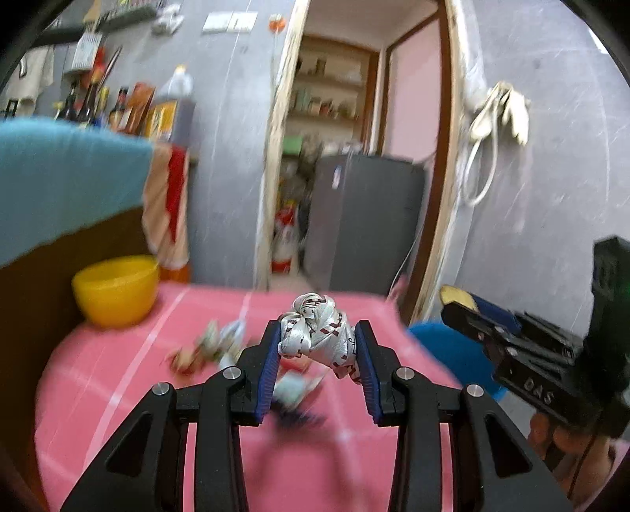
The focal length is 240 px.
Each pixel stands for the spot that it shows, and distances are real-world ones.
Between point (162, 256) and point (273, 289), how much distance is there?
41.74 inches

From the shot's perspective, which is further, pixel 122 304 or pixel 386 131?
pixel 386 131

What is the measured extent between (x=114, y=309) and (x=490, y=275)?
1.091m

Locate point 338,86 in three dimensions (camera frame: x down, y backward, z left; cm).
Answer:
(-160.2, -171.9, -19.6)

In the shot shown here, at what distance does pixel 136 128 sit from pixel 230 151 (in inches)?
11.81

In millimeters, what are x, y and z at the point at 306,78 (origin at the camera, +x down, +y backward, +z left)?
(-1604, -1619, 82)

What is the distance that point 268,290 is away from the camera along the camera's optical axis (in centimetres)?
85.3

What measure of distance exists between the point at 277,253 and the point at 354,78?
5.581ft

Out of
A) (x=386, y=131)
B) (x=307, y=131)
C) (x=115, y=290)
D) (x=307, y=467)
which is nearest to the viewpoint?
(x=307, y=467)

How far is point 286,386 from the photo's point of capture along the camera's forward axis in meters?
0.206

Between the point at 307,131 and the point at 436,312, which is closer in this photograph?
the point at 436,312

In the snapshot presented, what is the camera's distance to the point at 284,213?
1644 mm

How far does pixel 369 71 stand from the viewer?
1622mm

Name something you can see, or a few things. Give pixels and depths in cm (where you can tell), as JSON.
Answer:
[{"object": "grey fridge", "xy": [366, 221], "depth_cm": 121.0}, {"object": "teal sheet", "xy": [59, 177]}, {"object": "pink mat", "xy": [118, 374]}, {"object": "yellow bowl", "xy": [116, 290], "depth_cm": 20.4}, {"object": "crumpled wrapper", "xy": [315, 331], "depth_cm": 10.9}]

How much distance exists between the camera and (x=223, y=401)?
0.061 m

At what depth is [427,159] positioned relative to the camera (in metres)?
1.173

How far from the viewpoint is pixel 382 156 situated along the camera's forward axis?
110.8cm

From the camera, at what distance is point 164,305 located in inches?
11.97
